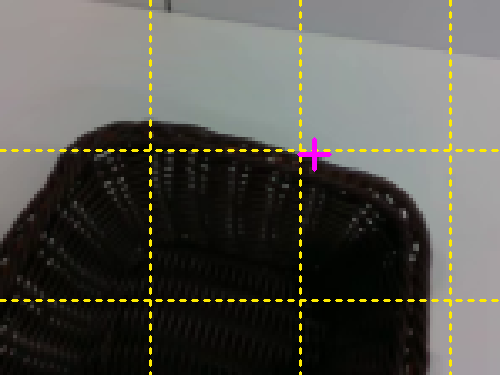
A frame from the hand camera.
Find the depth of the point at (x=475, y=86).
16.7 in
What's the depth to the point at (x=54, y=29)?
16.9 in
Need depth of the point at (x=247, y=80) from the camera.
16.2 in
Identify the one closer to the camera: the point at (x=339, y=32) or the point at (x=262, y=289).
the point at (x=262, y=289)
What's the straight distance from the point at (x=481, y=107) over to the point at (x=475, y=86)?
0.9 in
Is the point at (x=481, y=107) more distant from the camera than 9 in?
yes
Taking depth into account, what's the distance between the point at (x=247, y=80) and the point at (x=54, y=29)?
7.1 in
